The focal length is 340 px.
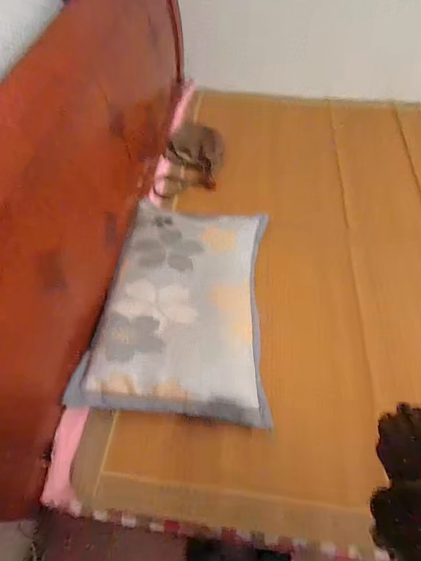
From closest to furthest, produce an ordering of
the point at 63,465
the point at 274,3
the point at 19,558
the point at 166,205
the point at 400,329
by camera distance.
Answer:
the point at 19,558 → the point at 63,465 → the point at 400,329 → the point at 166,205 → the point at 274,3

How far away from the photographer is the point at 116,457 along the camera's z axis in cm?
77.9

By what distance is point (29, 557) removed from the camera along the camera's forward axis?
22.21 inches

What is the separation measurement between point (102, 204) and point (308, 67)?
1.196 metres

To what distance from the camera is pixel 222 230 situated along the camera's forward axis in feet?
3.576

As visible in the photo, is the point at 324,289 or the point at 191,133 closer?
the point at 324,289

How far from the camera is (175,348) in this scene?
0.847m

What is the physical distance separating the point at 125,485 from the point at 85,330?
368 mm

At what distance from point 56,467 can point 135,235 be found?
0.622 metres

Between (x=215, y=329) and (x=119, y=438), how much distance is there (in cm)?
34.3

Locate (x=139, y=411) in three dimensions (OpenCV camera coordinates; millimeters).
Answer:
(-168, 311, 805)

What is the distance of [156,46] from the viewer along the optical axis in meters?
1.325

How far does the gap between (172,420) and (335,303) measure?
2.409ft

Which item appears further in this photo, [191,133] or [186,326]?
[191,133]

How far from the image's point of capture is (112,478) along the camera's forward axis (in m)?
0.767

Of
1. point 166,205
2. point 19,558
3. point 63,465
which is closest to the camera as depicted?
point 19,558

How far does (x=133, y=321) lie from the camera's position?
2.836 feet

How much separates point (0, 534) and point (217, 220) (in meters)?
0.898

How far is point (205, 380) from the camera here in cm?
81.9

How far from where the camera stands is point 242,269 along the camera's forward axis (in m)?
1.045

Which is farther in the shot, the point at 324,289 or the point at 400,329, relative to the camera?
the point at 324,289

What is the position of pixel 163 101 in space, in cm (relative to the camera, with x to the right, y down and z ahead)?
(-20.8, -78.6, 149.4)

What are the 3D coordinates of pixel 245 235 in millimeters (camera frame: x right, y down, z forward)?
(112, -145, 1095)
